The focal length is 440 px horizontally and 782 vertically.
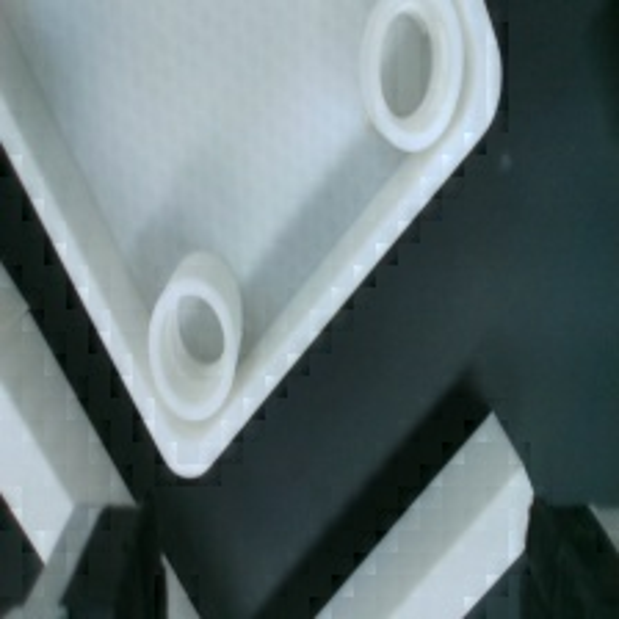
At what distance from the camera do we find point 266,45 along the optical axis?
17.5 cm

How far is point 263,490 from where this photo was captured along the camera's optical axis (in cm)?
20.9

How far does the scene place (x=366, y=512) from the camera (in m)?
0.21

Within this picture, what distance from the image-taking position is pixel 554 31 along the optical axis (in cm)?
18.1

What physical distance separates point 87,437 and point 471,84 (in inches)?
6.73

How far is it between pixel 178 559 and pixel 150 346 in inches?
3.07

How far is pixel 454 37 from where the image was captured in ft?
0.49

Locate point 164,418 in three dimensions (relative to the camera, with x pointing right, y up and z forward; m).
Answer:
(-0.058, -0.025, 0.169)

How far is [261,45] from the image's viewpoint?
175mm

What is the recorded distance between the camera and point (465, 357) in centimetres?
20.2

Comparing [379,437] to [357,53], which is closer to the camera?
[357,53]

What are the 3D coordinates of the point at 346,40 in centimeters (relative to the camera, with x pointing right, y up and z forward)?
(1.3, 6.0, 17.6)

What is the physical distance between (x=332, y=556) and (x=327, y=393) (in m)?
0.05

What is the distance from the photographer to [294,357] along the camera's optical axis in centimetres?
16.4

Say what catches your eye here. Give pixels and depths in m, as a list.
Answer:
- white strip (415, 526): 0.203 m

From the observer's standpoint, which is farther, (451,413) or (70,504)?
(451,413)

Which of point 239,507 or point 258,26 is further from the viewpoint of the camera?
point 239,507

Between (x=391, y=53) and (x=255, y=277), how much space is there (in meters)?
0.08
